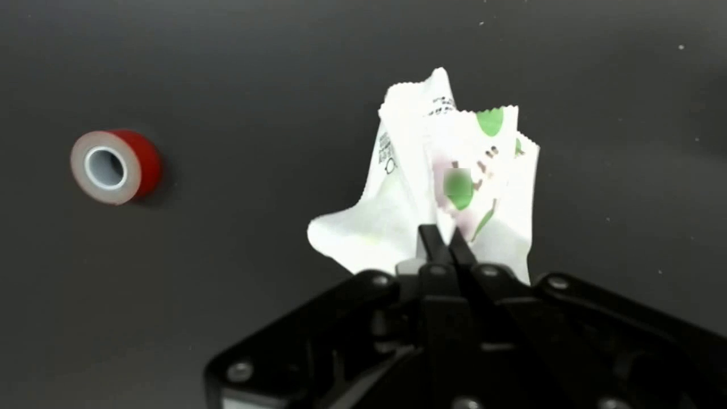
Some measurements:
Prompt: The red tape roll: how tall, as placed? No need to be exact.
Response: 26 millimetres

